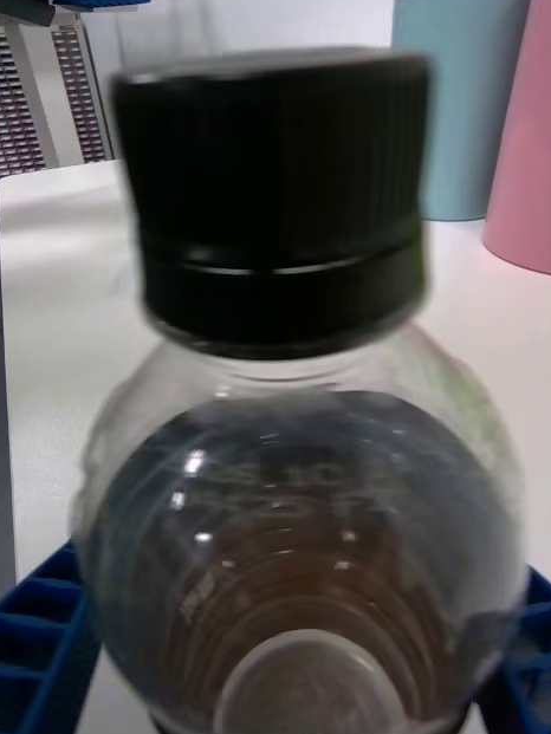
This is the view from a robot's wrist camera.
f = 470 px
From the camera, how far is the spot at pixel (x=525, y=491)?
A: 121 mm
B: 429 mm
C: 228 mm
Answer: C
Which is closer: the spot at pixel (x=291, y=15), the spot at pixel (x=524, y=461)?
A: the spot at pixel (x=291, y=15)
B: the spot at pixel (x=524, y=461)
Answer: B
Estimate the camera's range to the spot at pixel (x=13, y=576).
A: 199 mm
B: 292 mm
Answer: A
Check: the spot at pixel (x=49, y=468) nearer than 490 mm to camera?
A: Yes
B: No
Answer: A
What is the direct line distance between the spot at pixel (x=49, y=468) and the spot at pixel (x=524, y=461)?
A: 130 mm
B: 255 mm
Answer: B
